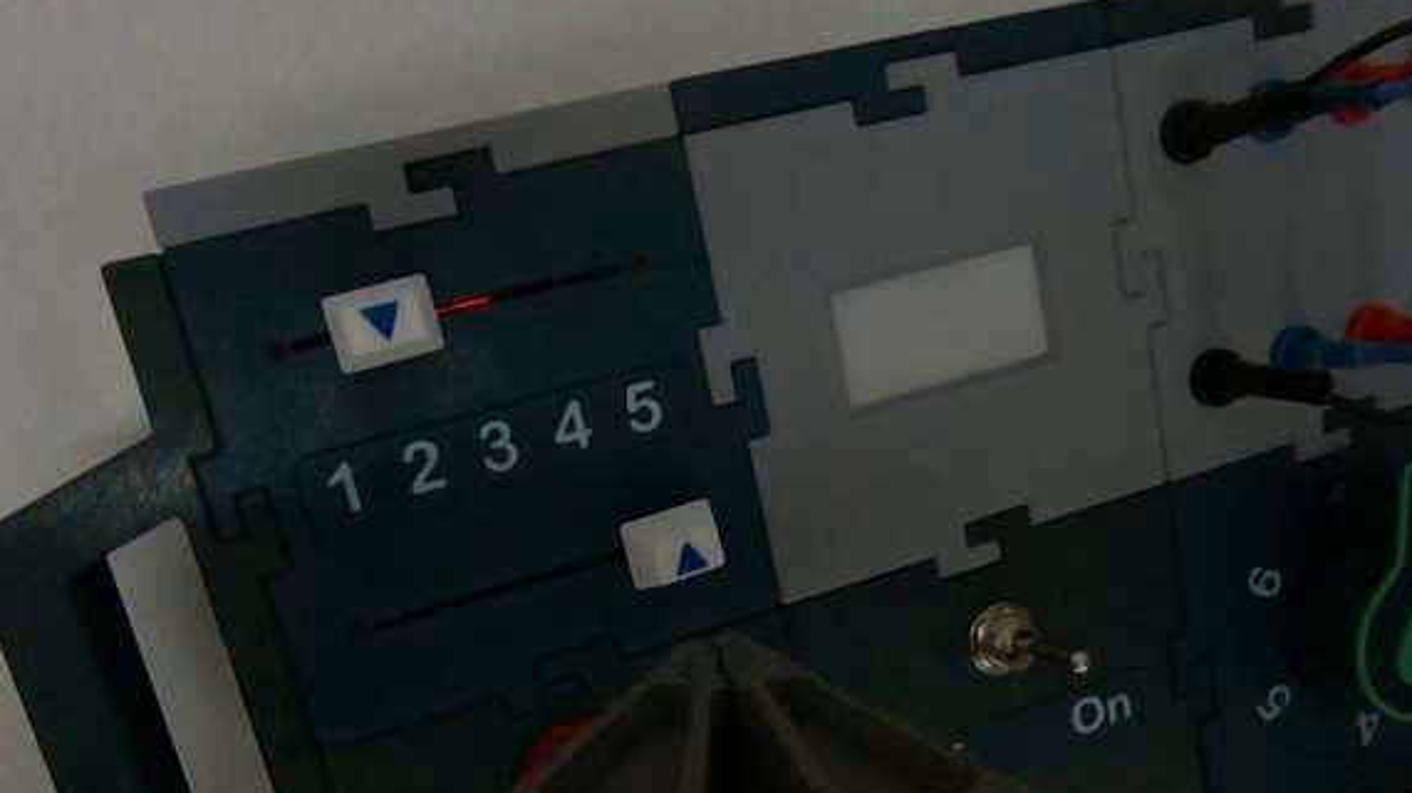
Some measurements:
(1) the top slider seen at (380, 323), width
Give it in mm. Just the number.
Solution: 18
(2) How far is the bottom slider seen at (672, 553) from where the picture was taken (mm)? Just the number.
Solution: 208
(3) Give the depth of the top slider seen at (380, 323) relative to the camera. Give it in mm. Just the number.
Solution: 186
